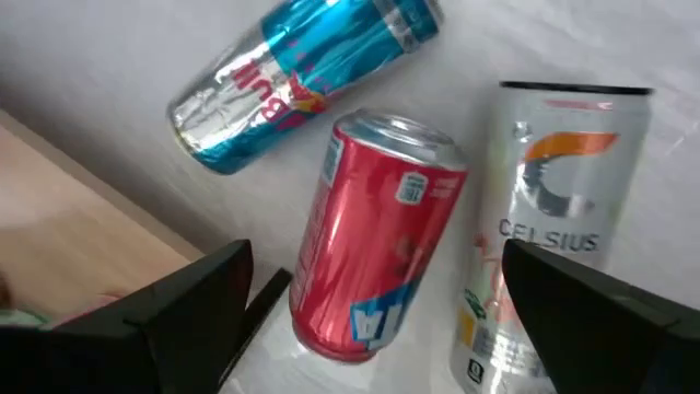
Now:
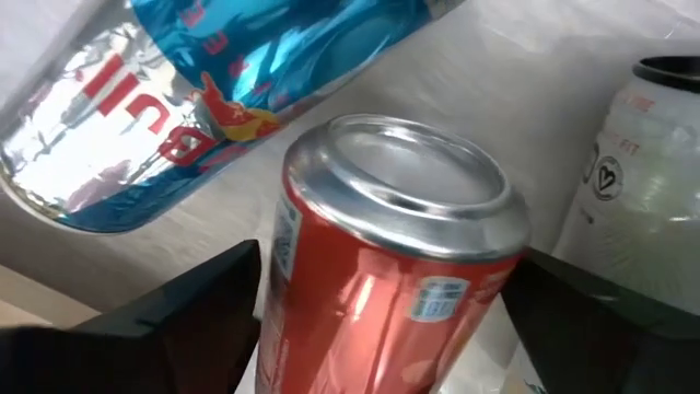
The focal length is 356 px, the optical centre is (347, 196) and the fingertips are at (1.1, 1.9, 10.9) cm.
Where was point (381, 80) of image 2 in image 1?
[389, 92]
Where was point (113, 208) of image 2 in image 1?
[227, 148]
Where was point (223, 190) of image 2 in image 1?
[280, 168]
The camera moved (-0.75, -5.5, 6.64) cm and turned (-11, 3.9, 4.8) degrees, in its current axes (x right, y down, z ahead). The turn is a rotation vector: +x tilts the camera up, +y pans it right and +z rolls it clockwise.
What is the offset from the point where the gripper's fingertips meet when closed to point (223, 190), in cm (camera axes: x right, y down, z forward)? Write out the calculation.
Match in image 1: (280, 168)
Lens distortion: small
Without the rotation = (280, 168) rotated by (11, -3.9, -4.8) degrees = (247, 103)
Parallax in y = 103 - 190 = -87 px
Pixels from centre = 103 - 196 = -93 px
Depth = (focal length * move down - pixels from centre * move ahead) / parallax = (356 * (-5.5) - (-93) * 6.64) / (-87) = (-1958 - (-617.52)) / (-87) = -1340.48 / (-87) = 15.4 cm
Right of the camera = (x - centre x) * depth / focal length = (223 - 347) * 15.4 / 356 = -5.4 cm
Down from the camera = (y - centre y) * depth / focal length = (190 - 196) * 15.4 / 356 = -0.3 cm
Offset = (right, down, depth) - fingertips = (-5.4, -0.3, 15.4) - (1.1, 1.9, 10.9) = (-6.5, -2.2, 4.5) cm
Between the fingers? no
